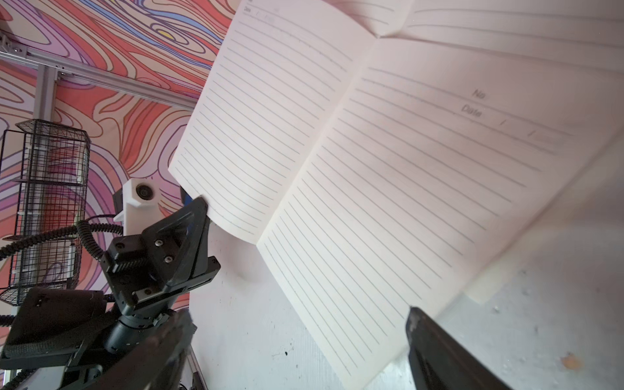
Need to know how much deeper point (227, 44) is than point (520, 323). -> 4.7 in.
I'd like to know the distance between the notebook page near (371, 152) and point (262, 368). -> 11.9 in.
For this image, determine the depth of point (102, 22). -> 18.0 in.
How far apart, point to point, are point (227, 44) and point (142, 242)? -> 8.6 in.
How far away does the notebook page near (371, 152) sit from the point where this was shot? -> 7.1 in.
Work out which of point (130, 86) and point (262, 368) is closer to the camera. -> Point (262, 368).
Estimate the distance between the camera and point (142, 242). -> 9.2 in.
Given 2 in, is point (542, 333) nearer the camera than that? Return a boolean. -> False
